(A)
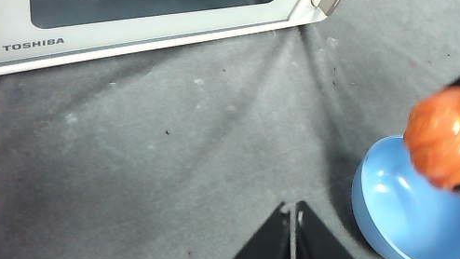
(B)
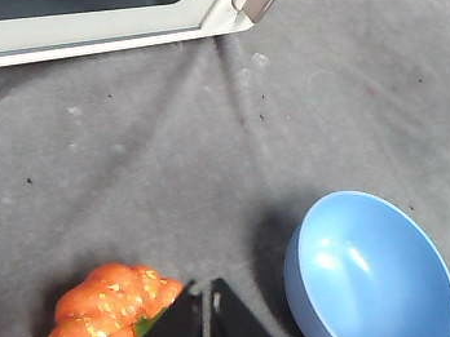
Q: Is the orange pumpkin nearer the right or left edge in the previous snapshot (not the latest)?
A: right
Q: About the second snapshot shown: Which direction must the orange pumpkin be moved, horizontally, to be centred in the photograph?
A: right
